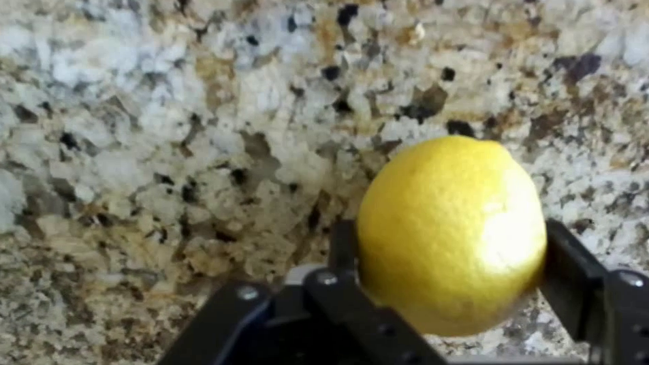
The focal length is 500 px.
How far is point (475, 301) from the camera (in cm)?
13.8
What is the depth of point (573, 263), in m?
0.137
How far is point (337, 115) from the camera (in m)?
0.178
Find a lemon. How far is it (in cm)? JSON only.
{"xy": [452, 242], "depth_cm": 13.4}
